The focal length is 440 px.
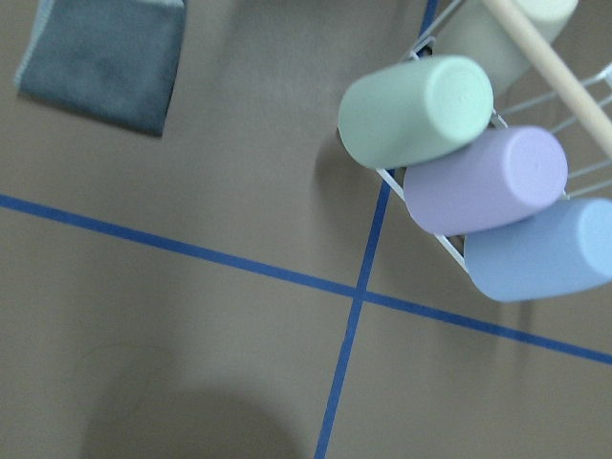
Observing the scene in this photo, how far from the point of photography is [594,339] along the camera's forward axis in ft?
1.519

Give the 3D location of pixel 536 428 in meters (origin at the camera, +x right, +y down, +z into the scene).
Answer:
(0.233, 0.204, 0.447)

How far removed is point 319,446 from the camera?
41.0cm

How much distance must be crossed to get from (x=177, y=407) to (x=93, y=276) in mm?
137

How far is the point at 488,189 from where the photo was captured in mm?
293

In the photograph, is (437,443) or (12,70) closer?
(12,70)

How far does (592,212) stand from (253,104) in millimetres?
289

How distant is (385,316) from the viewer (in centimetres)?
42.7

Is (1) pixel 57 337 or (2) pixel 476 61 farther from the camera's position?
(1) pixel 57 337

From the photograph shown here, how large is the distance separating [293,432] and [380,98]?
0.302 meters

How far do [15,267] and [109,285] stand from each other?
78 millimetres

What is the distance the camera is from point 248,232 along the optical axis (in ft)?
1.340

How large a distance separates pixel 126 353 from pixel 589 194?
48.6cm

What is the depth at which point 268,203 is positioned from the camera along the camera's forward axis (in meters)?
0.413

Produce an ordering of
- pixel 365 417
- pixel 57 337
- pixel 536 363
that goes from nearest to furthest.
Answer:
pixel 57 337
pixel 365 417
pixel 536 363

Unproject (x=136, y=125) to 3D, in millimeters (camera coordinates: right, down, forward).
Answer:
(-151, -90, 391)

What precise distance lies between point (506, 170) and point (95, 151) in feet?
1.093

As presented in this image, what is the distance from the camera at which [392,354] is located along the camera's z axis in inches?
16.76

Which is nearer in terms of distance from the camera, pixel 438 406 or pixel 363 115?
pixel 363 115

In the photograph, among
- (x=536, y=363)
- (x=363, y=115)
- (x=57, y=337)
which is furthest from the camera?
(x=536, y=363)

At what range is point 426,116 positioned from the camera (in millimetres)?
281

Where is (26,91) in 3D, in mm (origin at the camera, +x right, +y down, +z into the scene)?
(-238, -116, 373)

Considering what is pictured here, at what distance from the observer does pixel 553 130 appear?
17.95 inches
